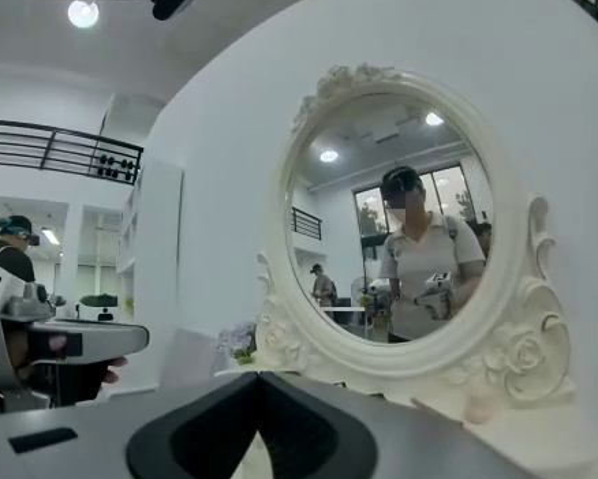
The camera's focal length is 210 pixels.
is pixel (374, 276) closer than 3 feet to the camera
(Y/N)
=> Y
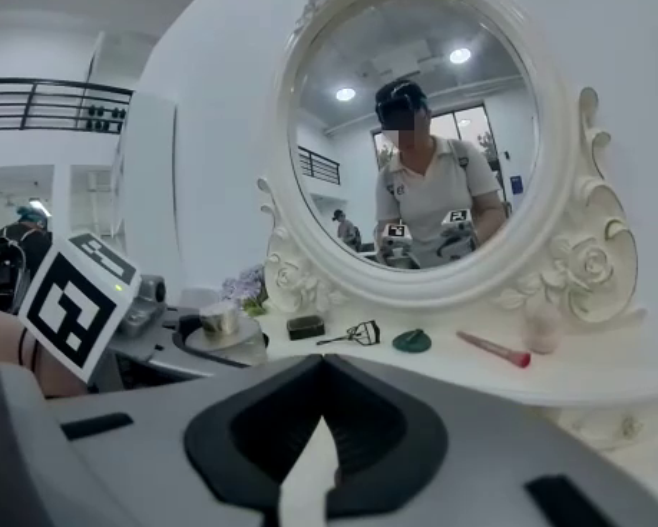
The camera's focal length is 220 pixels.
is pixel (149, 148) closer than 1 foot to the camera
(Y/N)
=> N
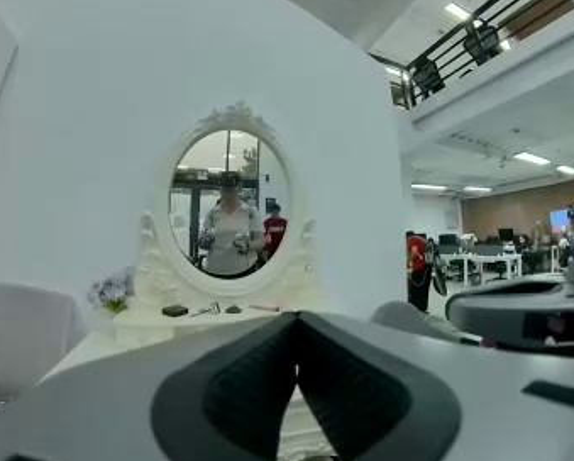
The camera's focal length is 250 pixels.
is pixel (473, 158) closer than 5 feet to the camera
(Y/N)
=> N
